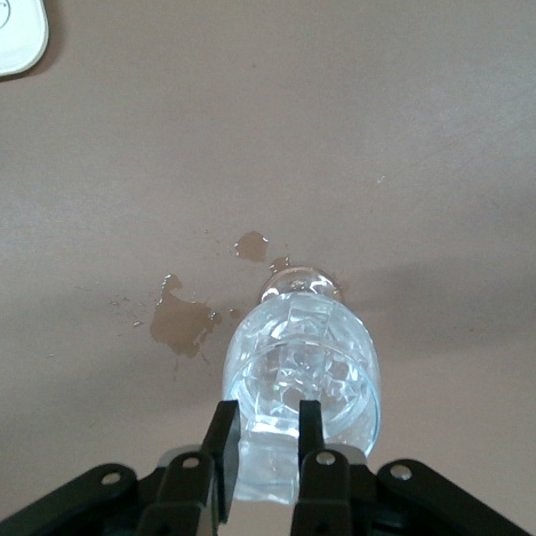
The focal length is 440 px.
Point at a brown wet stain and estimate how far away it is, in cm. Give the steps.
Position in the image: (182, 325)
Edges: (158, 302), (205, 337)
Size in the image = √((205 - 158)² + (337 - 302)²) = 59 px
True size ≈ 4.9 cm
Depth = focal length · true size / size in the image = 440 · 4.9 / 59 = 36.5 cm
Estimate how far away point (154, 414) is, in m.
0.385
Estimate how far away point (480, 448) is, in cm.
38.7
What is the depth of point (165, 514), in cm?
8.9
